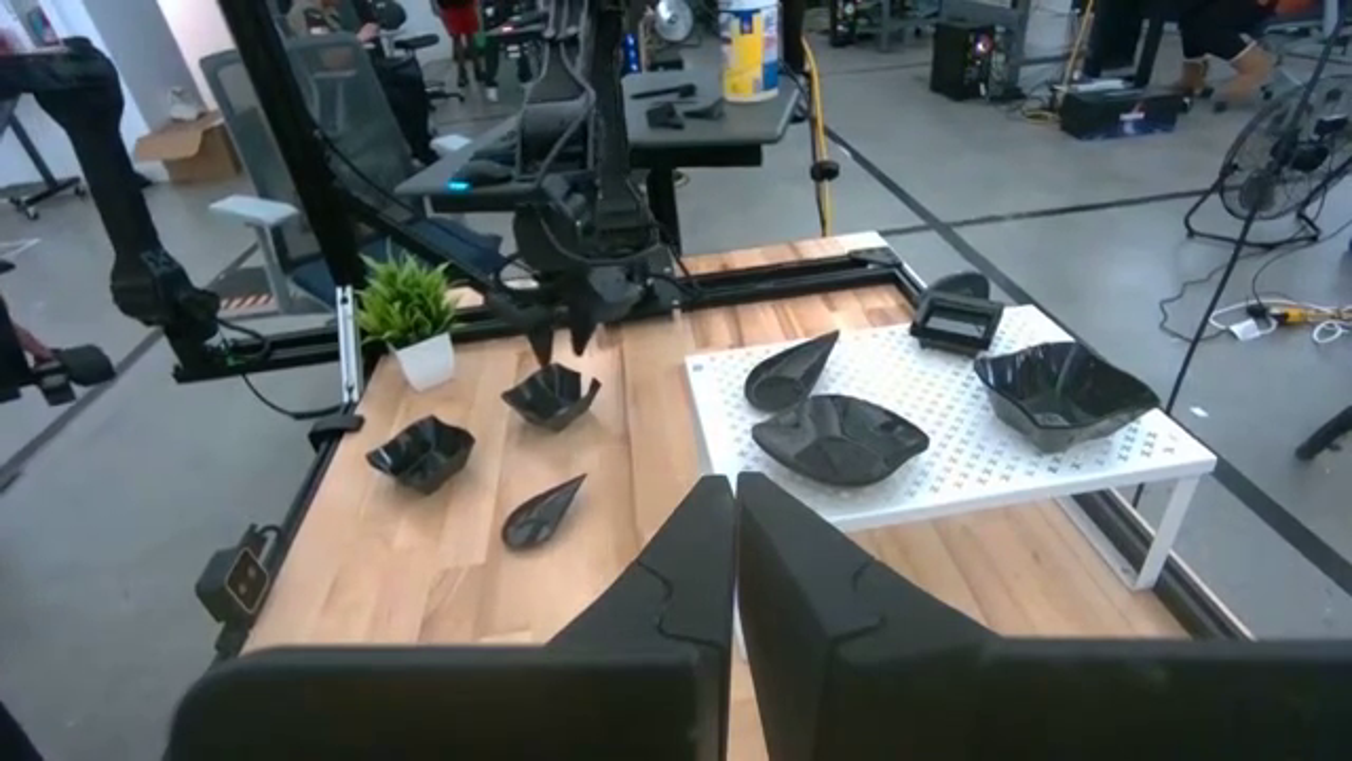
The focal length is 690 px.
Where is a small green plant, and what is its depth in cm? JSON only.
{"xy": [406, 313], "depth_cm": 78.7}
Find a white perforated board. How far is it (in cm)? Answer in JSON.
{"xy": [979, 472], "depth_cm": 44.6}
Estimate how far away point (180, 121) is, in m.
4.896
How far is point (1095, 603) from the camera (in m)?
0.508
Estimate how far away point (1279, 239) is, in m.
2.673
